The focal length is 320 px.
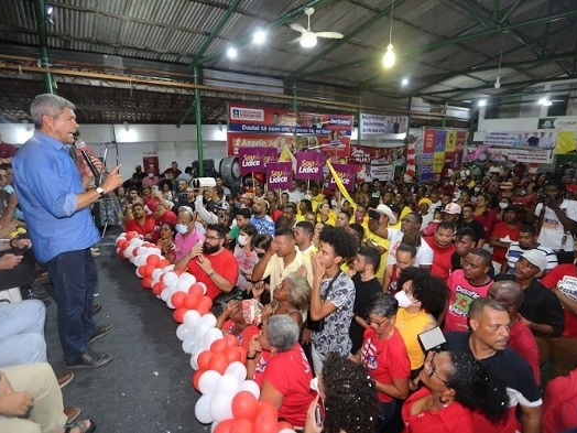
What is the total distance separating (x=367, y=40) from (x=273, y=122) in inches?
148

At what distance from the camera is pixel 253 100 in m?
11.2

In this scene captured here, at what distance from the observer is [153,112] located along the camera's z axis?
1085 cm

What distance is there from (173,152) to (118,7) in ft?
22.2

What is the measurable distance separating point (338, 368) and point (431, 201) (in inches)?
238

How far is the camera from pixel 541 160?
15.1 metres

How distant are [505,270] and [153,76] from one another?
29.1 feet

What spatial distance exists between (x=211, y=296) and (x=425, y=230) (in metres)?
3.33

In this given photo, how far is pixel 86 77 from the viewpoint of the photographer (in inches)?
275

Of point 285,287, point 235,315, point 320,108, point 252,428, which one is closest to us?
point 252,428

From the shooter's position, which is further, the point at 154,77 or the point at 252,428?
the point at 154,77

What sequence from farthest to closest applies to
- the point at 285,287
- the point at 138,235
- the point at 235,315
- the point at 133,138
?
1. the point at 133,138
2. the point at 138,235
3. the point at 235,315
4. the point at 285,287

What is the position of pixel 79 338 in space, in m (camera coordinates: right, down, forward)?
(-1.74, 1.02, 2.64)

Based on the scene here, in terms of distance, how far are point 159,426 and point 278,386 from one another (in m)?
1.14

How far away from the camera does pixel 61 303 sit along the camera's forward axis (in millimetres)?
2425

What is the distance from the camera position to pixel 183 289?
3.58 m

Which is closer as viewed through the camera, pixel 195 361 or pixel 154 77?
pixel 195 361

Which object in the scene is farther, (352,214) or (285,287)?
(352,214)

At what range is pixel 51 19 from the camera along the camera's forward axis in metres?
6.25

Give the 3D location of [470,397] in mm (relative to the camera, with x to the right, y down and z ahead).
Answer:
(922, 916, 1677)

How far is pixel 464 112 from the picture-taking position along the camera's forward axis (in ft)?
68.8

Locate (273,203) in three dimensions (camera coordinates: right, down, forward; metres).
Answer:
(-0.33, -0.29, 7.03)

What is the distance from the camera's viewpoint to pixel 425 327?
2.34 metres
